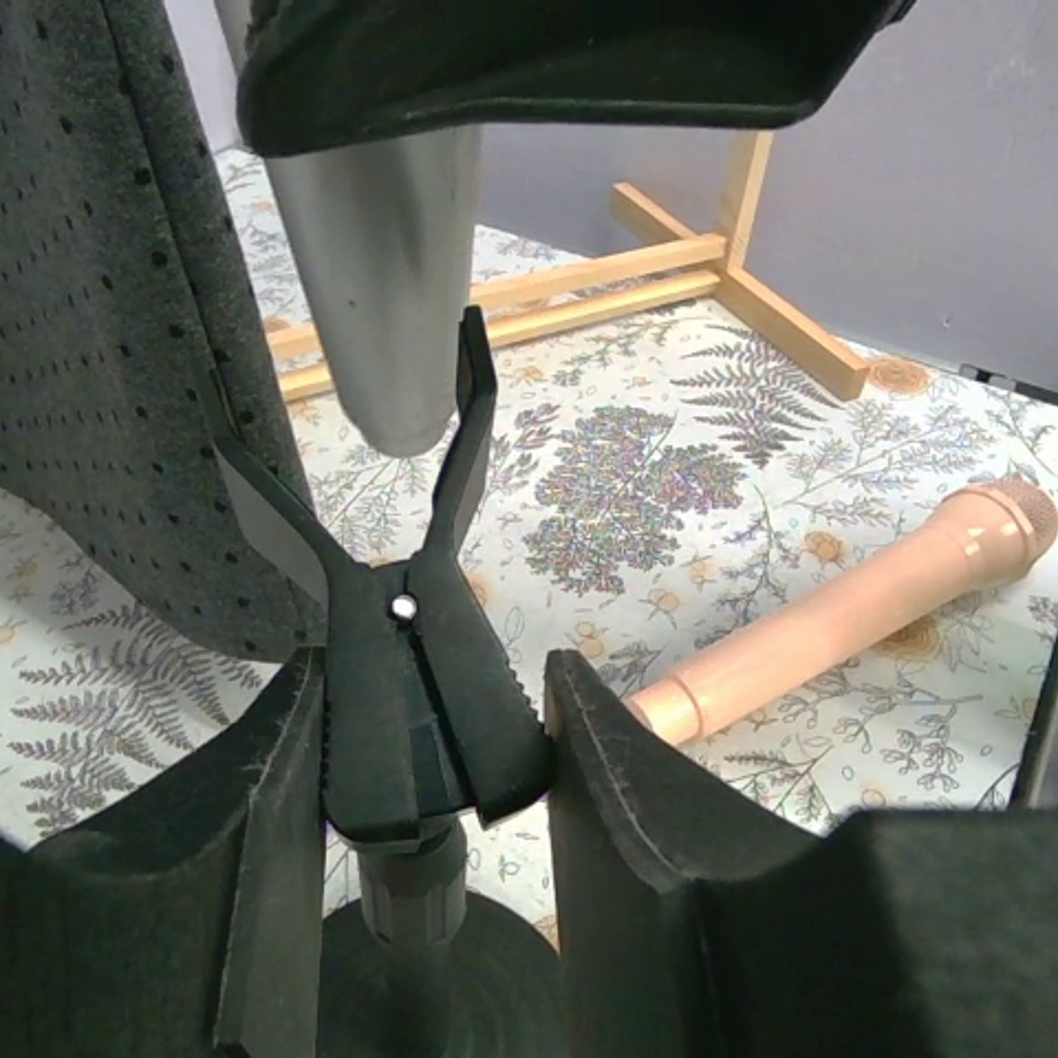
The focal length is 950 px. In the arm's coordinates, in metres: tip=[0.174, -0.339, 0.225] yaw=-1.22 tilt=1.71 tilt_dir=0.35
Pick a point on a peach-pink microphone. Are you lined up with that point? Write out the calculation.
Peach-pink microphone: at (984, 538)
Where the gripper would land if lowered vertically: (451, 658)
Gap right in the image ~ 0.239 m
Gap up in the image ~ 0.216 m
Image right, in the arm's axes = (cos(yaw), sin(yaw)) = (cos(-1.22), sin(-1.22)) = (0.344, -0.939)
Image up, in the arm's axes = (-sin(yaw), cos(yaw)) = (0.939, 0.344)
Move = gap right * image right + gap up * image up = 0.239 * (0.344, -0.939) + 0.216 * (0.939, 0.344) = (0.285, -0.150) m
Target = tip + move = (0.174, -0.339) + (0.285, -0.150) = (0.459, -0.489) m
Distance to move = sqrt(0.285**2 + (-0.150)**2) = 0.322 m
Lined up (within 0.02 m)? 0.322 >= 0.02, so no
